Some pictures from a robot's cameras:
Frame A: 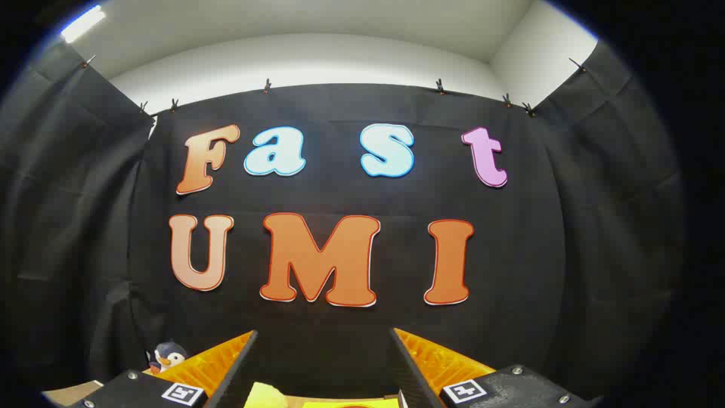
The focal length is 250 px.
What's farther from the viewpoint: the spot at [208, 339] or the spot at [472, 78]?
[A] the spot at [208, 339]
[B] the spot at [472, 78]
B
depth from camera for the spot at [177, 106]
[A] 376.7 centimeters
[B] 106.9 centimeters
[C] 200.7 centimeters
B
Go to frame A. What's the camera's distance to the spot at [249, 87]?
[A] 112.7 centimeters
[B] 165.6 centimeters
A
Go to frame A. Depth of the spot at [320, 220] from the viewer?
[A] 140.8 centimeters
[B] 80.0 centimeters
B
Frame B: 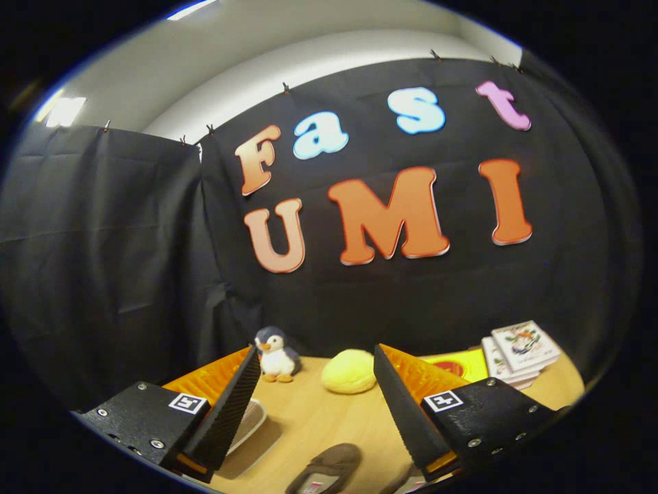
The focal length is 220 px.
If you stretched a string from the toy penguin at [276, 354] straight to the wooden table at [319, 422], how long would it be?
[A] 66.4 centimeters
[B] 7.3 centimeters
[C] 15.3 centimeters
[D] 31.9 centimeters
D
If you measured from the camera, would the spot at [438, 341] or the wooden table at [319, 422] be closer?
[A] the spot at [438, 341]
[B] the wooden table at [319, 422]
B
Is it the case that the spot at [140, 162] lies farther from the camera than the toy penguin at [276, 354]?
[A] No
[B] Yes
B
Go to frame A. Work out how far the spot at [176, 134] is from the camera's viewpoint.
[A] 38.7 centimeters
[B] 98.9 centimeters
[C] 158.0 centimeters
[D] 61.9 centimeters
B
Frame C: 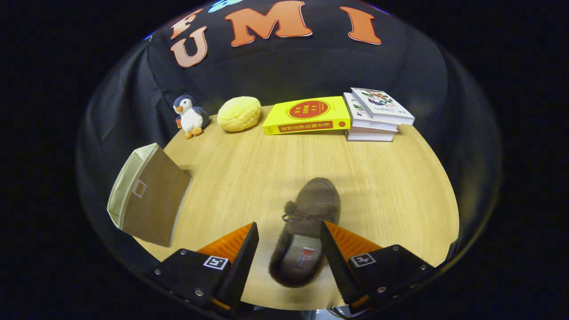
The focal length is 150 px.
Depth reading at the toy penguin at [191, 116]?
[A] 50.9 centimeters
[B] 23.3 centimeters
A
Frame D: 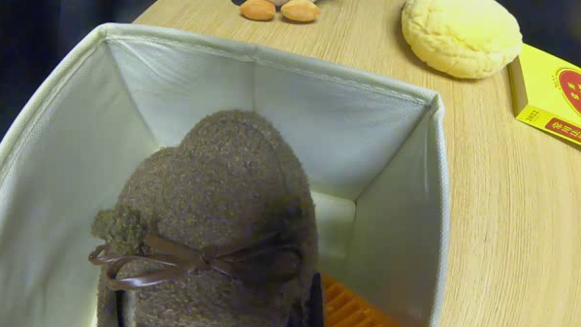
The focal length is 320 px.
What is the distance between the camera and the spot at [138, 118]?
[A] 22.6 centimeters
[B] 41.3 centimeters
A
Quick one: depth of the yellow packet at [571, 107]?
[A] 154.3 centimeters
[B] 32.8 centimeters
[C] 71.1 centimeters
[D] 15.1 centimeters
B
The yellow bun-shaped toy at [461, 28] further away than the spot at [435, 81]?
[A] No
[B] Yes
A
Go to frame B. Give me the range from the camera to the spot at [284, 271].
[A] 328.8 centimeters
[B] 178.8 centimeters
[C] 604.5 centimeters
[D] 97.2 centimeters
D
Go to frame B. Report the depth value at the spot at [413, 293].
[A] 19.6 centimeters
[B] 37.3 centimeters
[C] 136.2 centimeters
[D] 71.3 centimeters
D
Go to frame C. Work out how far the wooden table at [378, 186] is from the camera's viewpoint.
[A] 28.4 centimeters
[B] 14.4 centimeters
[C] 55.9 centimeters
A
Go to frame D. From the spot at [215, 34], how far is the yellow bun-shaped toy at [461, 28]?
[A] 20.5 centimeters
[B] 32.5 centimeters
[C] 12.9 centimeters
B
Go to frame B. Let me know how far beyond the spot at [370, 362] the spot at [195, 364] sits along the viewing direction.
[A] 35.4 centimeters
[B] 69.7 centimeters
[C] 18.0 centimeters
A
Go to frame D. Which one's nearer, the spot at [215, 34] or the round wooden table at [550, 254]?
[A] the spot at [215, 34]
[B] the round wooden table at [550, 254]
B
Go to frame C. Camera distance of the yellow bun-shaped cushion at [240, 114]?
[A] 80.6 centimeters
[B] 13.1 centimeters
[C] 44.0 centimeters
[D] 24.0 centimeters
C
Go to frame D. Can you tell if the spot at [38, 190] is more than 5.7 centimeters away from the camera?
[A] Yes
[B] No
A
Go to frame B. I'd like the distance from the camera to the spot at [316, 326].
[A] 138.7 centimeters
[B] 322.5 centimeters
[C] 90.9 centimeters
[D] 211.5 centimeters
C
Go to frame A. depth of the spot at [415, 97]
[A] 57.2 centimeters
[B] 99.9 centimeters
B
